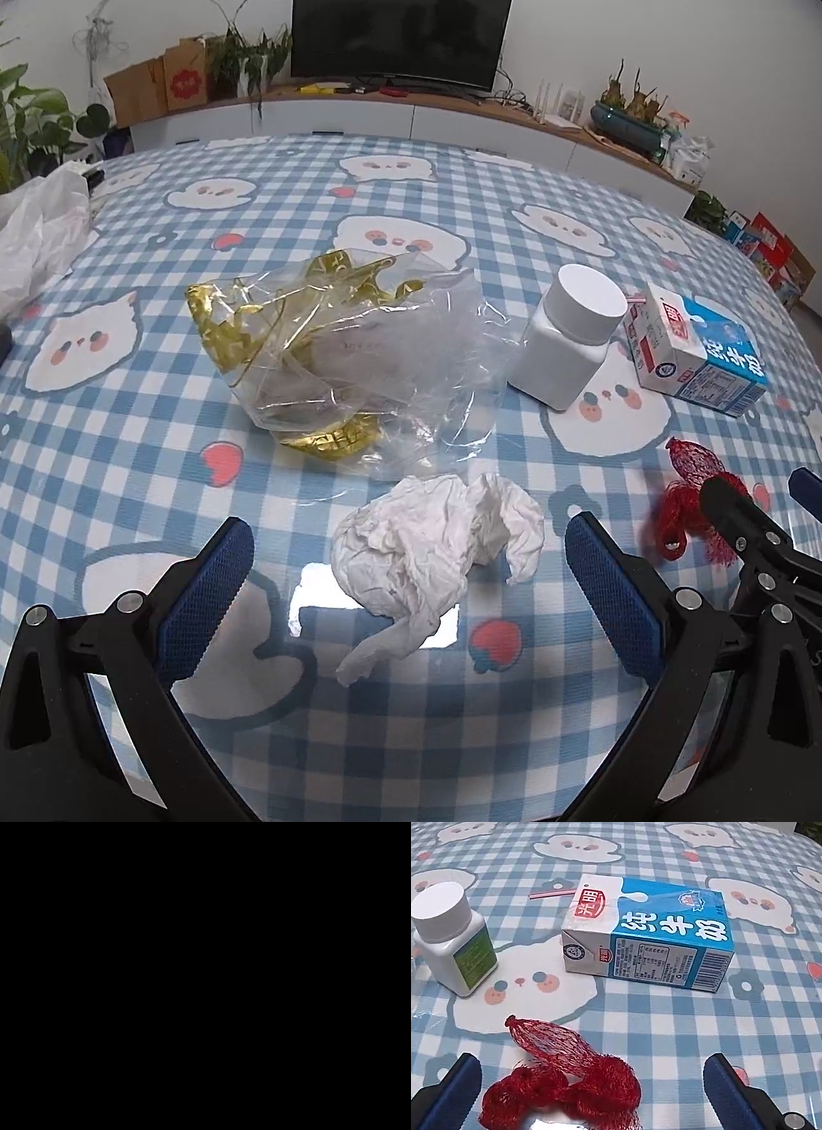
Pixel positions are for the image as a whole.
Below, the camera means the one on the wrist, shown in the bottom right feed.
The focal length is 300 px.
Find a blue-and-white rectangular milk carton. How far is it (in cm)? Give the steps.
Location: (648, 938)
Edge pixels: (564, 919), (733, 944)
Apparent size = sqrt((733 - 564)**2 + (944 - 919)**2) = 171 px
Real size ~ 10.7 cm
Depth = focal length * real size / apparent size = 300 * 10.7 / 171 = 18.8 cm
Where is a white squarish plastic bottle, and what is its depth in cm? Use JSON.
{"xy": [453, 936], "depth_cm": 16.1}
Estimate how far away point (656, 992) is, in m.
0.200
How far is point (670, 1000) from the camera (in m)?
0.196
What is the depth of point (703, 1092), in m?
0.155
